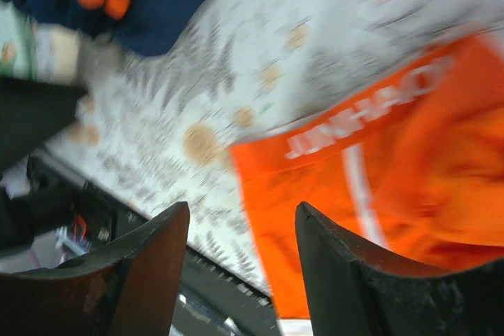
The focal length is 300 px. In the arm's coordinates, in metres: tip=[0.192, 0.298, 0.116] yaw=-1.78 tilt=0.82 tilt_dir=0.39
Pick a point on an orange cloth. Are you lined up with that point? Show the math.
Orange cloth: pixel (409, 162)
Where the gripper would land if lowered straight down: (311, 168)
Offset right in the image ~ 0.067 m
Offset up in the image ~ 0.014 m
Image right, in the arm's axes = (cos(yaw), sin(yaw)) = (cos(-1.78), sin(-1.78)) = (-0.208, -0.978)
Image up, in the arm's axes = (-sin(yaw), cos(yaw)) = (0.978, -0.208)
Move = offset right * image right + offset up * image up = 0.067 * (-0.208, -0.978) + 0.014 * (0.978, -0.208) = (0.000, -0.068) m
Target = tip + move = (0.192, 0.298) + (0.000, -0.068) = (0.192, 0.230) m
Distance to move = sqrt(0.000**2 + (-0.068)**2) = 0.068 m
Lined up (within 0.02 m)? 0.068 >= 0.02, so no
